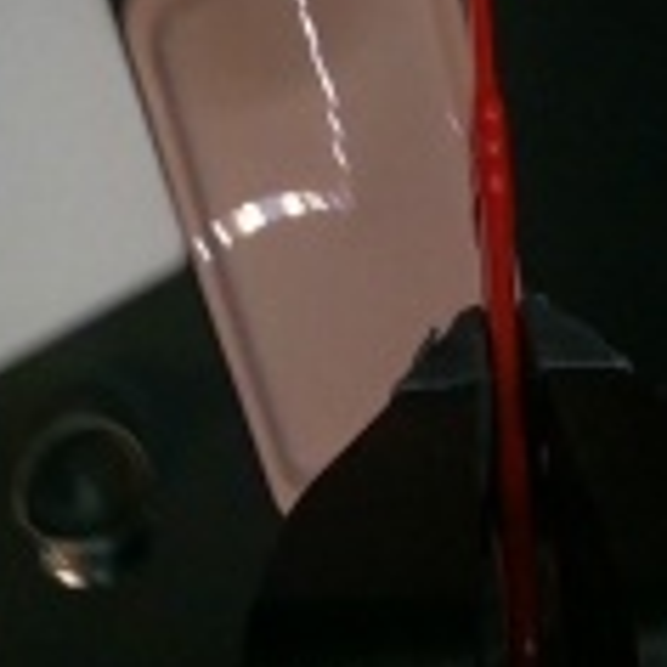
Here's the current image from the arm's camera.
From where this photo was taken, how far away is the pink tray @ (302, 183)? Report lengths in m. Looks like 0.428 metres.
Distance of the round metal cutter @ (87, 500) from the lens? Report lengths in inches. I'd estimate 16.1 inches.
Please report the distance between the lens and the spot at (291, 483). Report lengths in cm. 46.1 centimetres.
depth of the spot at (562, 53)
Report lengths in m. Its depth is about 0.451 metres.
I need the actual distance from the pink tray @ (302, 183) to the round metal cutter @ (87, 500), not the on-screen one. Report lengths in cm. Around 14.3 centimetres.
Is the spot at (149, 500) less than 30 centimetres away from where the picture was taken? no
